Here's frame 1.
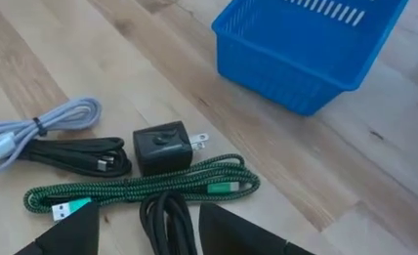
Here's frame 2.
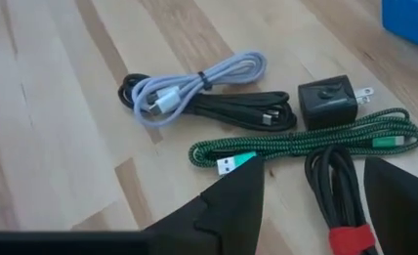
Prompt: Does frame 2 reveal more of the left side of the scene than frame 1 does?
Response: yes

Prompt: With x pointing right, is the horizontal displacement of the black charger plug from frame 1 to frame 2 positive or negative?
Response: positive

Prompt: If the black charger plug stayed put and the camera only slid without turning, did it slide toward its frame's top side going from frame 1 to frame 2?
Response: no

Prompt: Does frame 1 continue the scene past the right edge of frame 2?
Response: yes

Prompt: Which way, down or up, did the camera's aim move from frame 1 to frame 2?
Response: down

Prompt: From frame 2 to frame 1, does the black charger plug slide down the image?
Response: yes

